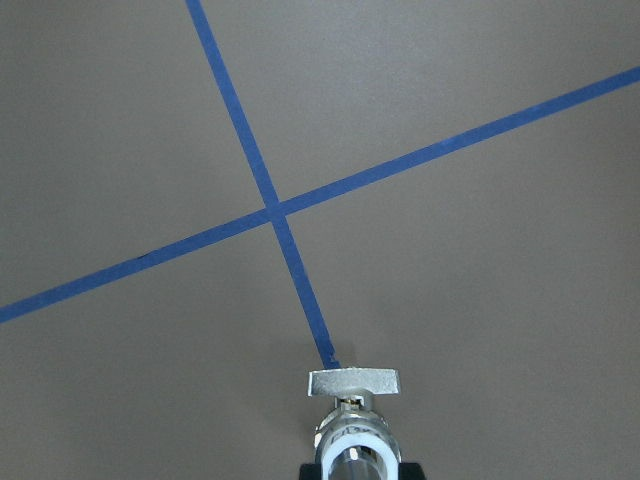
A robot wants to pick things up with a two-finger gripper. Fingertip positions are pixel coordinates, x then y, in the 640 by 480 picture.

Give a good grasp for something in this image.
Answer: [[352, 345], [352, 414]]

